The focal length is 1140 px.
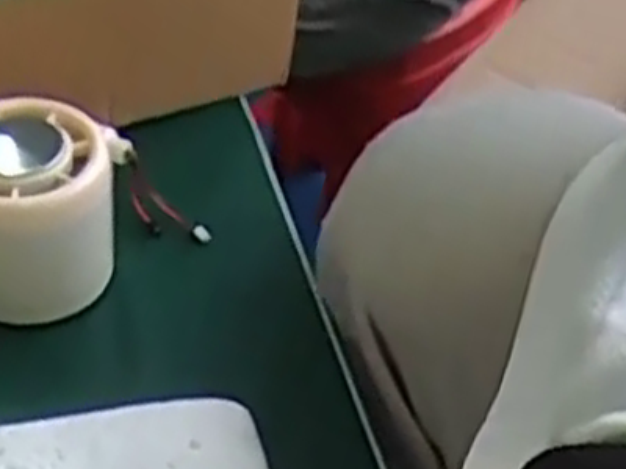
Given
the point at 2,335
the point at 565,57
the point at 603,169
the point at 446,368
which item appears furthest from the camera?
the point at 565,57

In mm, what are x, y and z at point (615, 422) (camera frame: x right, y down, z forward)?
(58, 36, 221)

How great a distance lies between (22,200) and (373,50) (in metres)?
0.659

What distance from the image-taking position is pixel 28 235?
1.144 ft

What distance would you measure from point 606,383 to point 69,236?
0.614 ft

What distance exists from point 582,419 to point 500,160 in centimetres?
16.8

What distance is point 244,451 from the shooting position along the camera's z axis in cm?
33.3

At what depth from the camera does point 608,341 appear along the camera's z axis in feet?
0.766

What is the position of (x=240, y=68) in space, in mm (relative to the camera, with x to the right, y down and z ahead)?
(-29, -67, 456)

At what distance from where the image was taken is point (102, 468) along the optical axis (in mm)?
322

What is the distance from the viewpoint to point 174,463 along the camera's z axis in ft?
1.071

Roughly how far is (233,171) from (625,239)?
0.200m

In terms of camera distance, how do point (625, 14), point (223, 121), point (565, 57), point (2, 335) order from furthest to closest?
point (625, 14) > point (565, 57) > point (223, 121) > point (2, 335)

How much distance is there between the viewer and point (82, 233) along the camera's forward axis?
359 mm

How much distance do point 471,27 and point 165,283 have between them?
82.7 centimetres

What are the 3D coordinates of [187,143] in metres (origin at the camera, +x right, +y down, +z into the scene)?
(-0.050, -0.036, 0.446)

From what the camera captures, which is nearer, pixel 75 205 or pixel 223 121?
pixel 75 205

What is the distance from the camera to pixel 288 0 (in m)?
0.447

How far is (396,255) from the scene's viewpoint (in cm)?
36.2

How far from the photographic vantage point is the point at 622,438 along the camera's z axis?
0.218 meters

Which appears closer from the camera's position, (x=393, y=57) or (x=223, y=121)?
(x=223, y=121)

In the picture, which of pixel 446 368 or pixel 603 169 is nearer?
pixel 603 169

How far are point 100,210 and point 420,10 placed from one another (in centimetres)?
62.1
